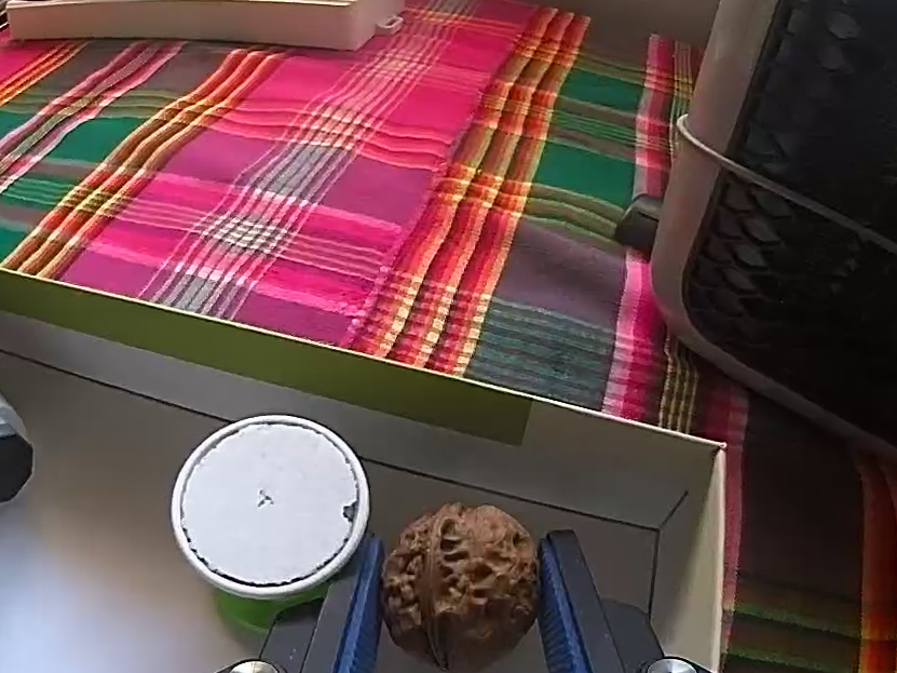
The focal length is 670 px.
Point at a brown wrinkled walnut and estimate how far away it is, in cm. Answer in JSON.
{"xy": [460, 573], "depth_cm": 10.3}
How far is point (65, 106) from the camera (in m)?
0.255
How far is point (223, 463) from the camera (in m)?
0.110
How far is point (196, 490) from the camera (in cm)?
10.6
